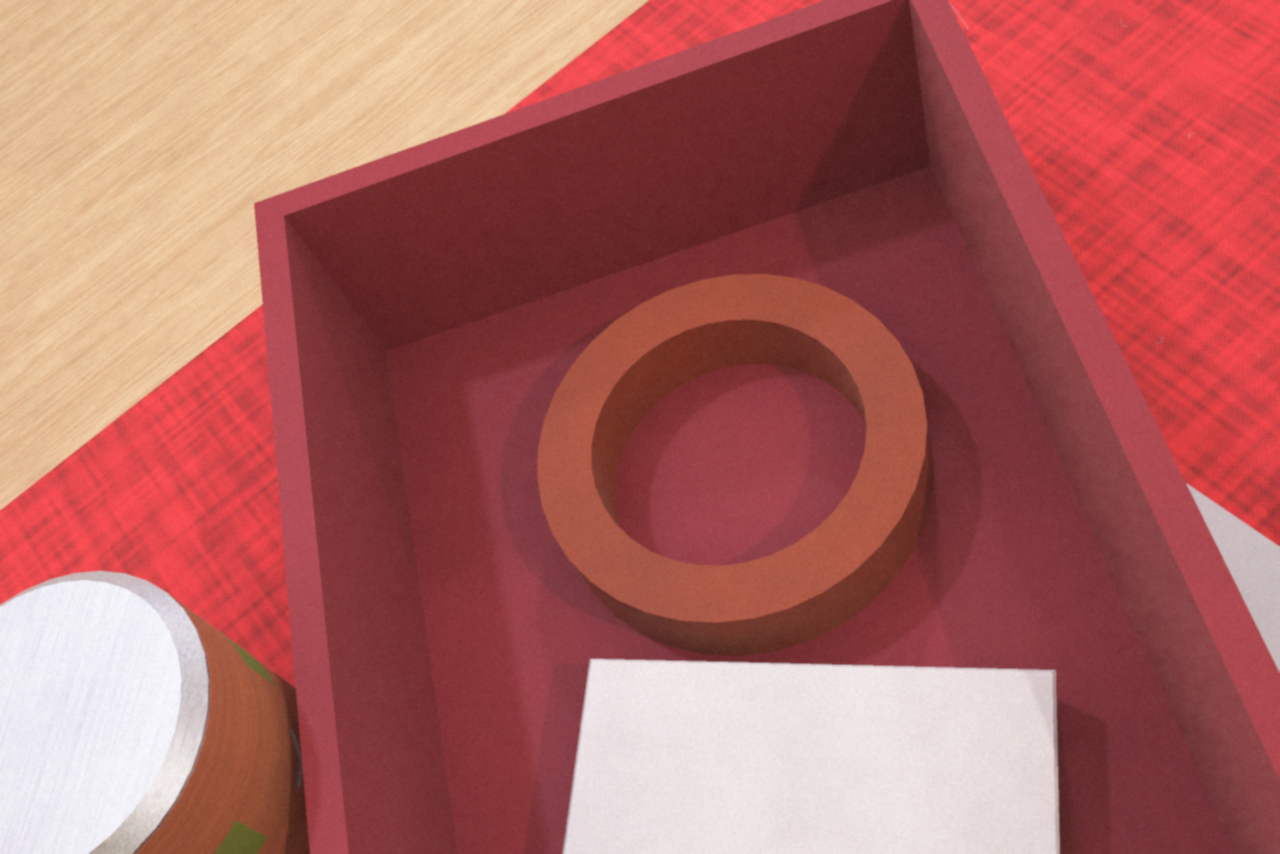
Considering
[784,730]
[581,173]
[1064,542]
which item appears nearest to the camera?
[784,730]

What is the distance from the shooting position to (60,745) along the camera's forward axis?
0.298 meters

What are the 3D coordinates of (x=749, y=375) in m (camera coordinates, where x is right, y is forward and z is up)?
(0.032, 0.426, 0.015)

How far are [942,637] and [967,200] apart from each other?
12.2 centimetres

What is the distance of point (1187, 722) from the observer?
0.333 metres

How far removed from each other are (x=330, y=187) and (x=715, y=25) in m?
0.168

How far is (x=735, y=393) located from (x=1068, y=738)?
13.6 cm

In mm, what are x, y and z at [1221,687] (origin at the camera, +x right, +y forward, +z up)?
(117, 288, -52)

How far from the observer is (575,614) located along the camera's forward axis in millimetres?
401

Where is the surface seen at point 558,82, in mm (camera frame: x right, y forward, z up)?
(-29, 512, 123)

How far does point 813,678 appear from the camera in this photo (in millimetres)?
352

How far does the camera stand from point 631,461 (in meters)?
0.421

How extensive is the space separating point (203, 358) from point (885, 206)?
0.234m

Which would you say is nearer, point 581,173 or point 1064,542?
point 1064,542

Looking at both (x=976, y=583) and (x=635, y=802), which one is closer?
(x=635, y=802)

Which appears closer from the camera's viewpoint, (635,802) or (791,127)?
(635,802)

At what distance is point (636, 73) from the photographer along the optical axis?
0.398 m

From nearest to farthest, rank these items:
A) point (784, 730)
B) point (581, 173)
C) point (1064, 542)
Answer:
1. point (784, 730)
2. point (1064, 542)
3. point (581, 173)

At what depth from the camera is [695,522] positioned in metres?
0.406

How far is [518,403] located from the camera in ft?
1.450

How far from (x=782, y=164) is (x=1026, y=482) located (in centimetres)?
12.1

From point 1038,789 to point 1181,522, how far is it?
7.3 centimetres

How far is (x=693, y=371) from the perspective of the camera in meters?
0.427
